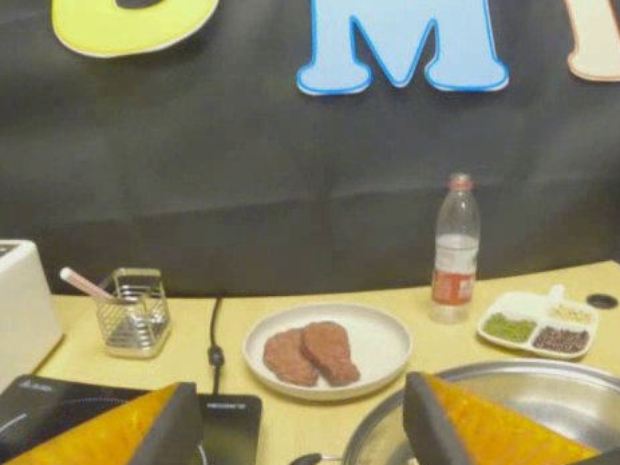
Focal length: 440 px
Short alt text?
Robot gripper over a table with food and cookware

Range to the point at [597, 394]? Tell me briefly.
Estimated at 33.3 cm.

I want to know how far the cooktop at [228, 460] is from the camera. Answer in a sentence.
It's roughly 30.4 cm from the lens.

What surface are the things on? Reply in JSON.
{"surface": "light wooden table"}

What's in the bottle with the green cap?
The bottle's cap is red, not green.

